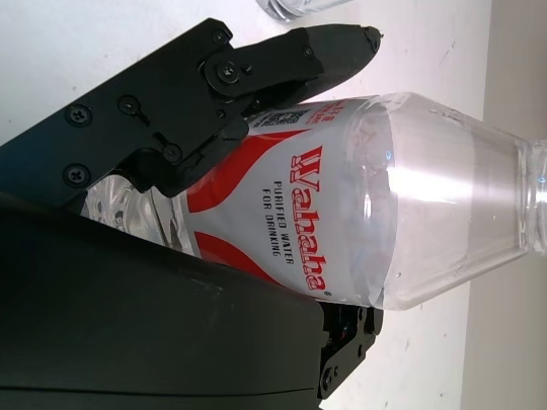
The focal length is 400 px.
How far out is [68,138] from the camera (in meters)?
0.07

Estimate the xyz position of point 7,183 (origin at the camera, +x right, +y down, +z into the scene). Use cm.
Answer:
(-4.1, -0.3, 6.4)

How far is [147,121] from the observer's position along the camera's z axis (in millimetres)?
76

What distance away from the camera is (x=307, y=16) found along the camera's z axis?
0.887 feet

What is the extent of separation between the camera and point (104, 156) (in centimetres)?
7.1

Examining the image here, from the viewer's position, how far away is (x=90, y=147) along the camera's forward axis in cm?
7.0

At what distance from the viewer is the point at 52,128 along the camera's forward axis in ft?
0.22

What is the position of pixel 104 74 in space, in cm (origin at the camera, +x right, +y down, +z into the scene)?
(-7.3, -5.6, 17.5)

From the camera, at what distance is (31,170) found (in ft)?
0.22

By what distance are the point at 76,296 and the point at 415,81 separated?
459 mm

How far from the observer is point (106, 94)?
0.07 meters

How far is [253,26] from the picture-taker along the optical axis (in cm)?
24.0

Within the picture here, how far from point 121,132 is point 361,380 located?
32.4cm

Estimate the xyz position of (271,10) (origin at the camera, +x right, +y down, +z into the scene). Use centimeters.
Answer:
(-0.1, -12.1, 24.7)
